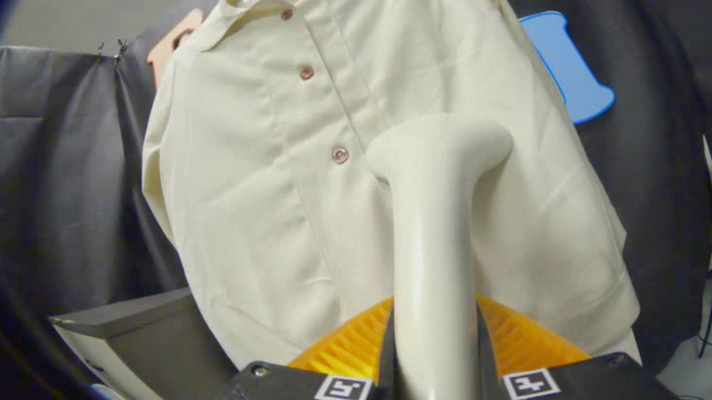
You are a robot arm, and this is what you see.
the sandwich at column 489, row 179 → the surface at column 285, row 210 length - Not in the image.
distance camera to the surface at column 340, row 386 - 74 mm.
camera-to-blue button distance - Not in frame.
the black cloth wall at column 680, row 125 observed depth - 372 mm.
lowest button position in the image - column 339, row 155
